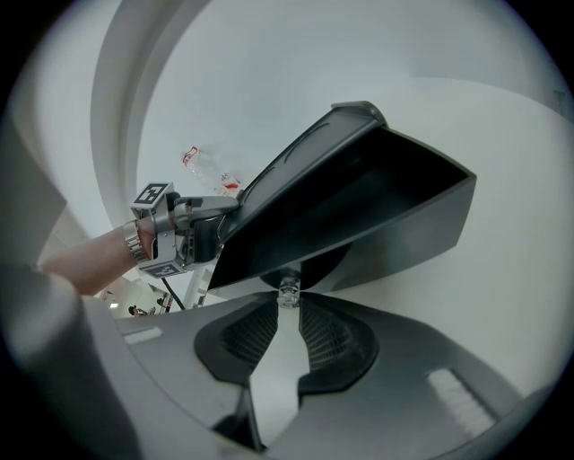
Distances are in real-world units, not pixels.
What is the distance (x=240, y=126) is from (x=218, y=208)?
1.056 feet

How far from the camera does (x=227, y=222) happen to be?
0.206 metres

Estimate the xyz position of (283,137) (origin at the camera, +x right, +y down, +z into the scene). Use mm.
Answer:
(-15, -279, 377)

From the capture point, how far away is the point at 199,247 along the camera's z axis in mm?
210

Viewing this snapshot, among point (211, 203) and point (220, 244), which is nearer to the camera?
point (211, 203)

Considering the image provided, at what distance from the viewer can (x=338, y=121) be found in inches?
4.87

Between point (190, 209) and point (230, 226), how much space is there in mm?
72

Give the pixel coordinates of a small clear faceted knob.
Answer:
(288,287)

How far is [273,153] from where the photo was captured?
41.5 cm

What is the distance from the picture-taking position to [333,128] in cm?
12.4

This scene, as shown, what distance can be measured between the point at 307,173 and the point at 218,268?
16.6cm

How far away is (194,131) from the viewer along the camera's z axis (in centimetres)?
34.5

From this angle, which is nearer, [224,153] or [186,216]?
[186,216]

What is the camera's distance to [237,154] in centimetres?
42.0

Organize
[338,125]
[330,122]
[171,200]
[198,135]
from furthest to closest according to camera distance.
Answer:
[198,135] → [171,200] → [330,122] → [338,125]

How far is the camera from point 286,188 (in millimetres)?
124

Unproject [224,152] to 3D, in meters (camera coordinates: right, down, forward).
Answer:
(-0.222, -0.262, 0.411)

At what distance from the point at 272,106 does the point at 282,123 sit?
5.9cm
